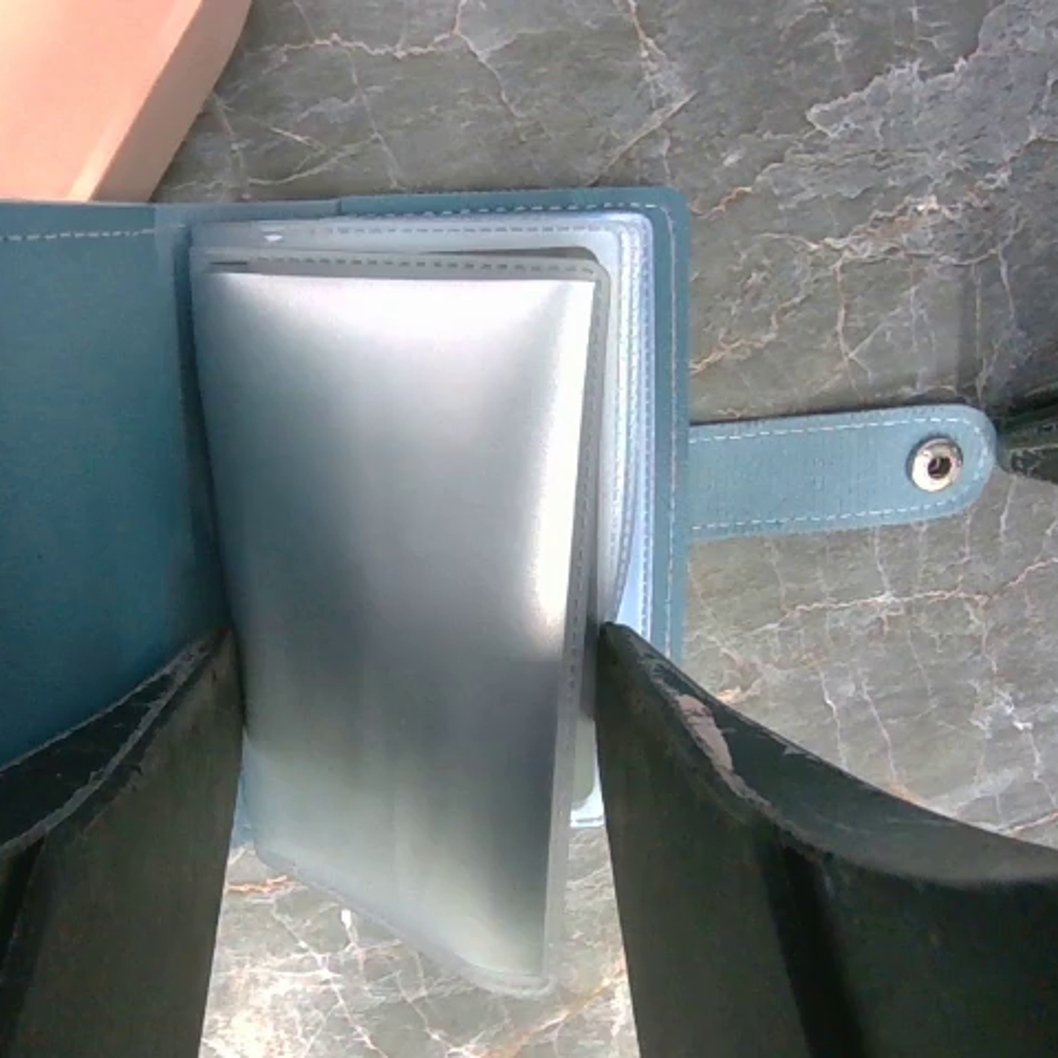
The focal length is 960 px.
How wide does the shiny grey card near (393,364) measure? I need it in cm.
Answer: 5.1 cm
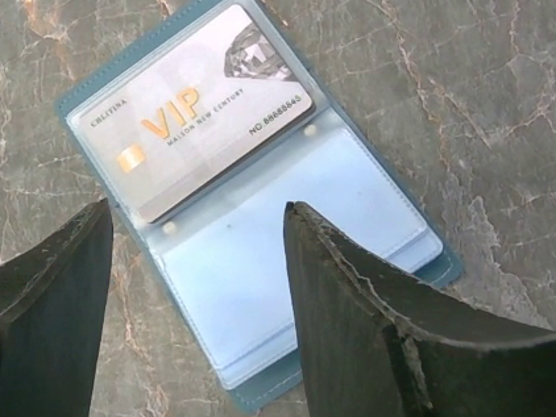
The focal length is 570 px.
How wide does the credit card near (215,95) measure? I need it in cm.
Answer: 5.7 cm
